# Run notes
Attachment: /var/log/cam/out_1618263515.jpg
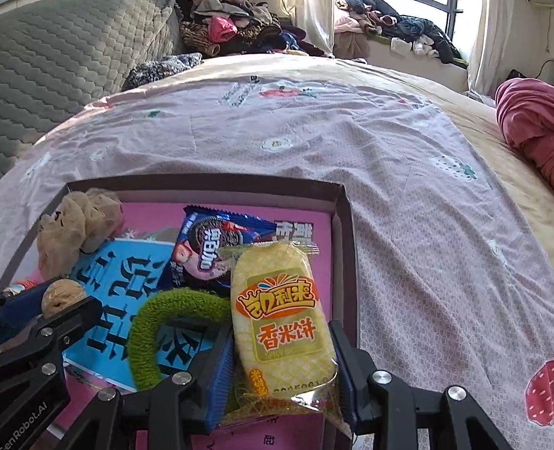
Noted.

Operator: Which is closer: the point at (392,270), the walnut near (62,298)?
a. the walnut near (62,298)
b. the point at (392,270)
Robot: a. the walnut near (62,298)
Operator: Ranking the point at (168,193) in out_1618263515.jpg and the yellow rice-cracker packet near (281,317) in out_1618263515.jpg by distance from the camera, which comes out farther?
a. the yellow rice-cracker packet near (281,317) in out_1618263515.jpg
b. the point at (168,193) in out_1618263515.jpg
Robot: b. the point at (168,193) in out_1618263515.jpg
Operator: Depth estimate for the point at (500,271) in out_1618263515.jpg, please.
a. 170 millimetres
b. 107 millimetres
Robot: a. 170 millimetres
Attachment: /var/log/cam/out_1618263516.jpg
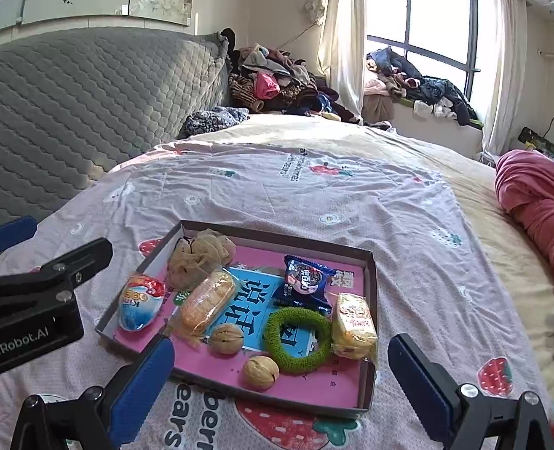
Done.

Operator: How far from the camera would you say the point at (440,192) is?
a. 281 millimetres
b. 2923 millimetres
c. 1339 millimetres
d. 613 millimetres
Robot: d. 613 millimetres
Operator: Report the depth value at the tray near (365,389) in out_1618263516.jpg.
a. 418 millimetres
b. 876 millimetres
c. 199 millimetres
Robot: c. 199 millimetres
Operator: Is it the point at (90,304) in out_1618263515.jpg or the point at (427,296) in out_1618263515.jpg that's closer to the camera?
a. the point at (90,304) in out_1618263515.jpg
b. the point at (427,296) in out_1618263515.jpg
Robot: a. the point at (90,304) in out_1618263515.jpg
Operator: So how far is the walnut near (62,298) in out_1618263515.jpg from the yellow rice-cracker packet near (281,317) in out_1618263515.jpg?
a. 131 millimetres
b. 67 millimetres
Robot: a. 131 millimetres
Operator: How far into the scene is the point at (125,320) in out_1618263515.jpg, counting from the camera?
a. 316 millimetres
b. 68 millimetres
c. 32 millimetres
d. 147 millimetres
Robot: d. 147 millimetres
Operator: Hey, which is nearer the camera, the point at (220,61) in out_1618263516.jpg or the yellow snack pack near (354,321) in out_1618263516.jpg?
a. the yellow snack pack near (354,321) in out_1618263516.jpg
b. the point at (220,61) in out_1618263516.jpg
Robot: a. the yellow snack pack near (354,321) in out_1618263516.jpg
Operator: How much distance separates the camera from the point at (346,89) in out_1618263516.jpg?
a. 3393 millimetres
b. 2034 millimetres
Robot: b. 2034 millimetres
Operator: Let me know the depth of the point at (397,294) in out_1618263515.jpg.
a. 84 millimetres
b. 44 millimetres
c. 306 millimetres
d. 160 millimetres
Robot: d. 160 millimetres
